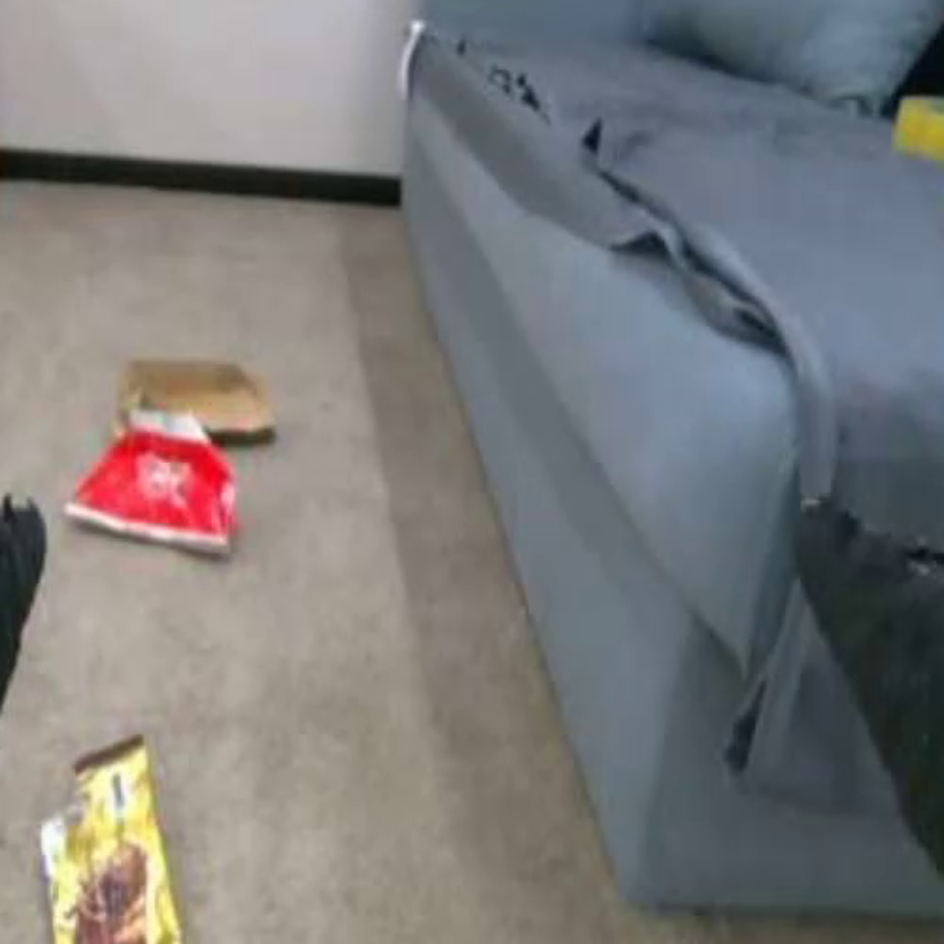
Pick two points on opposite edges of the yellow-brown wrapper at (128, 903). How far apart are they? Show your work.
Real size ~ 7.7 cm
Edge pixels: (47, 916), (174, 897)
Apparent size = sqrt((174 - 47)**2 + (916 - 897)**2) = 128 px
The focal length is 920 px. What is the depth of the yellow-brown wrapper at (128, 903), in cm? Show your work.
Depth = focal length * real size / apparent size = 920 * 7.7 / 128 = 55.3 cm
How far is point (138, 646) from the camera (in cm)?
78.1
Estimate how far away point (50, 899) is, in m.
0.583
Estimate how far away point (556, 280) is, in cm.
73.4
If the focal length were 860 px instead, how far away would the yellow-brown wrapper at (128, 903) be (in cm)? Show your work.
Depth = focal length * real size / apparent size = 860 * 7.7 / 128 = 51.7 cm
